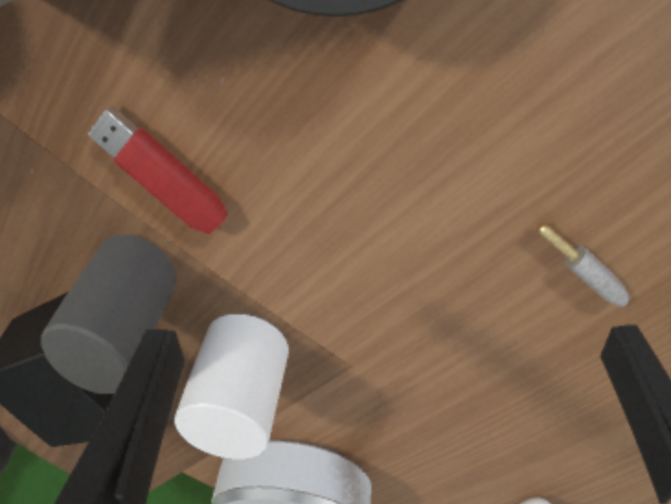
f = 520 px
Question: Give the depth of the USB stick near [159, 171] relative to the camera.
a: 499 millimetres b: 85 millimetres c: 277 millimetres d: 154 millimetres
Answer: d

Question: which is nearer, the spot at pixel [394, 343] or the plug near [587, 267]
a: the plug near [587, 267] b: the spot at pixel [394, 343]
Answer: a

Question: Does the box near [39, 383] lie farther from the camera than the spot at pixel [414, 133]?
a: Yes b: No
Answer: a

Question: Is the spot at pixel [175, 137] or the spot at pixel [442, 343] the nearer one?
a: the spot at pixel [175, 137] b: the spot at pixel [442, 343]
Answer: a

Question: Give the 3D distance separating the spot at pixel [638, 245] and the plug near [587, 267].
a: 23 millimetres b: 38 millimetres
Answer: a

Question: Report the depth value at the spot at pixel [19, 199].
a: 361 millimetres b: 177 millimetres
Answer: b

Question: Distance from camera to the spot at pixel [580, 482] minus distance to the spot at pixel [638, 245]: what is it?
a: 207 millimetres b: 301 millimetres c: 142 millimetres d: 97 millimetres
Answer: d

